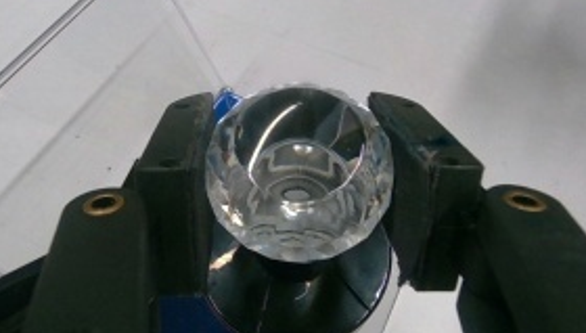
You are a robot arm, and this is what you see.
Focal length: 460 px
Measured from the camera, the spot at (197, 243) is 8.3 centimetres away.
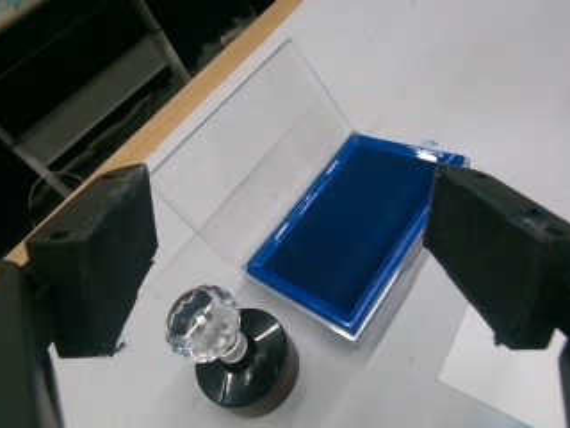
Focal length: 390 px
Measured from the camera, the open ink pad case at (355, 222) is 24.4 centimetres away.
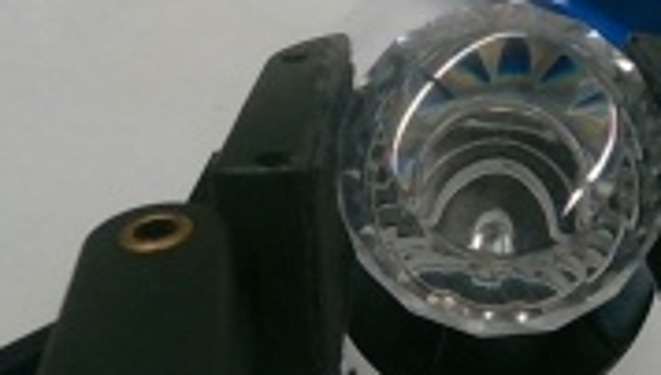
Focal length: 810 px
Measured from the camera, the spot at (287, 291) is 8.5 centimetres away.
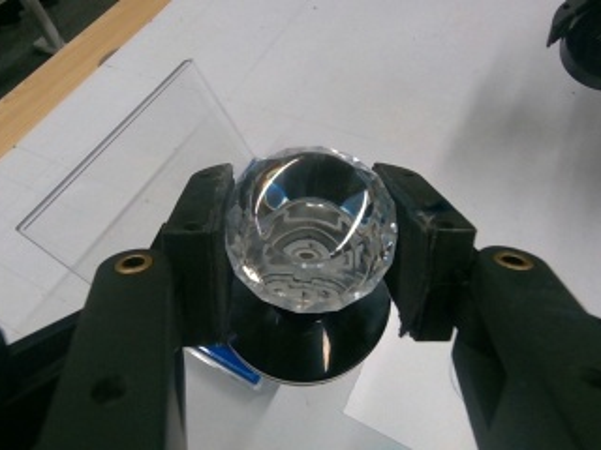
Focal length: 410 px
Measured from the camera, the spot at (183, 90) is 24.4 centimetres away.
